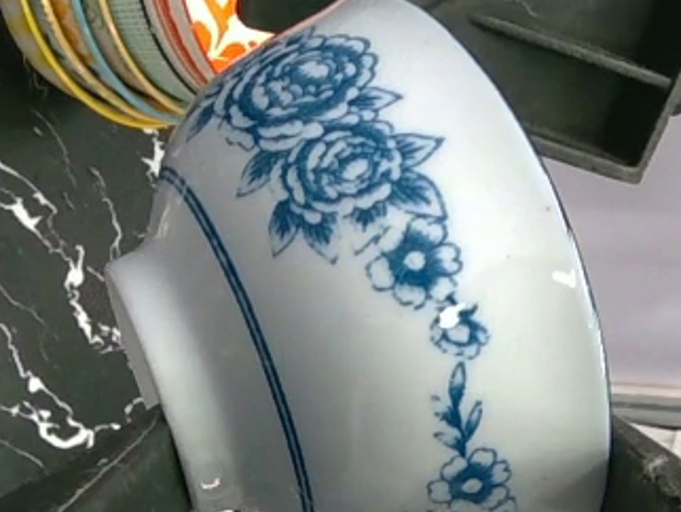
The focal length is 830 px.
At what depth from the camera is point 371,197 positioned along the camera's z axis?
0.368ft

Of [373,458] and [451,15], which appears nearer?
[373,458]

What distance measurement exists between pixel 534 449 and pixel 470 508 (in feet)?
0.041

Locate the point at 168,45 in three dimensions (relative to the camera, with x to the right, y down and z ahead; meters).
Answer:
(-0.064, -0.078, 0.320)

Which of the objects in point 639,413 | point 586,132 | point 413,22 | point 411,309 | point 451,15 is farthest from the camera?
point 639,413

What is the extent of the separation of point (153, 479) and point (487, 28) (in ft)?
0.397

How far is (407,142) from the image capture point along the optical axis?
11.4 cm

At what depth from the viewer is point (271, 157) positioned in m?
0.121

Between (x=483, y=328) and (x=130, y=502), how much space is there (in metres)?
0.050

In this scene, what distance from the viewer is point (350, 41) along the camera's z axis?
0.131 metres

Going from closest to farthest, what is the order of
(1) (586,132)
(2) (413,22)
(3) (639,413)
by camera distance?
(2) (413,22) → (1) (586,132) → (3) (639,413)

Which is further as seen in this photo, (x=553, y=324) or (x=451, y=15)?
(x=451, y=15)

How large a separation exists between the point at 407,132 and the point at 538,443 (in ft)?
0.154

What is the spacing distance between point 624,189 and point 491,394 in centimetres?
65.0

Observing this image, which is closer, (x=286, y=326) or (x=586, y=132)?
(x=286, y=326)

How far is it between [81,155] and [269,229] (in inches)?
13.10

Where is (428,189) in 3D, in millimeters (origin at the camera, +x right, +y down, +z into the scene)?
(12, -9, 111)

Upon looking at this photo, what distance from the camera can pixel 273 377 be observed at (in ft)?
0.381

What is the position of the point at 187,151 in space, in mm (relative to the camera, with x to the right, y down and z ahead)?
(-24, -16, 133)

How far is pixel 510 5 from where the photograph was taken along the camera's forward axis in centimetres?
18.2

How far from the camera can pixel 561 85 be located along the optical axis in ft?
0.637

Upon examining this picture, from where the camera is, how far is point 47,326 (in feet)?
1.327

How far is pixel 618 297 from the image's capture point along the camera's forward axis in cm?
79.4
